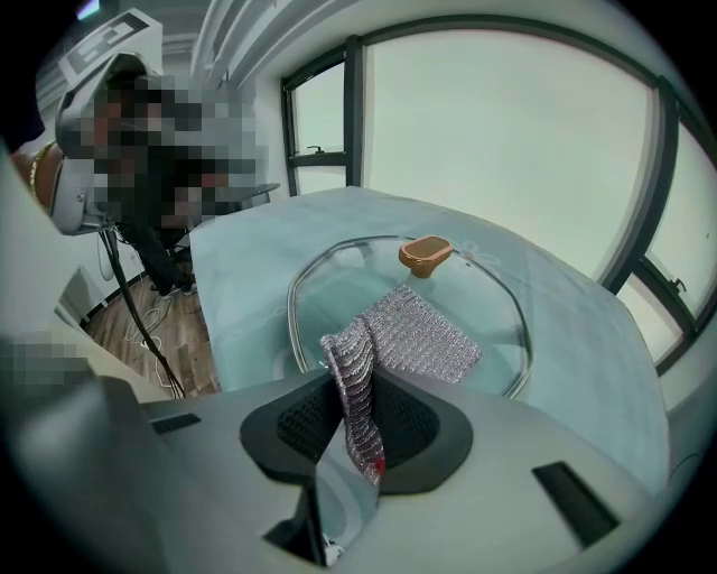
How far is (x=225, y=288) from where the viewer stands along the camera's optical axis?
21.0 centimetres

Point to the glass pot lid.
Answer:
(499,295)

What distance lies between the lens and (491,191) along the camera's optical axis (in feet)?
2.127

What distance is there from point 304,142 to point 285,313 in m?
1.855

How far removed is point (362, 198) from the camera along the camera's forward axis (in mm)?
605

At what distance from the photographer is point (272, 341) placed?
155 millimetres

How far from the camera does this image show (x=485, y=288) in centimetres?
22.3

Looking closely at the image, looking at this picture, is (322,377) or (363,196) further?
(363,196)

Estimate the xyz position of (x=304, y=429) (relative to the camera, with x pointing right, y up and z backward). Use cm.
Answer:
(-2.5, -6.7, -6.3)

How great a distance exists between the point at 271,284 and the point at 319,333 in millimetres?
111

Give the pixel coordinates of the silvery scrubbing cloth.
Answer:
[425,329]

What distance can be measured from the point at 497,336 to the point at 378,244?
0.788 feet

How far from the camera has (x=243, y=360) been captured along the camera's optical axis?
0.137 m

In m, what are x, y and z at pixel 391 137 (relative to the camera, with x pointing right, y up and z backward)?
(0.209, 0.930, -0.842)

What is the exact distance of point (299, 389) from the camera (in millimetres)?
72

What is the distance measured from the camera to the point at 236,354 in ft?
0.461

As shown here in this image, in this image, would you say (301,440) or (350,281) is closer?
(301,440)

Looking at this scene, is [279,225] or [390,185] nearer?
[279,225]

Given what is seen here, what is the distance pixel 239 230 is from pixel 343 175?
3.642ft
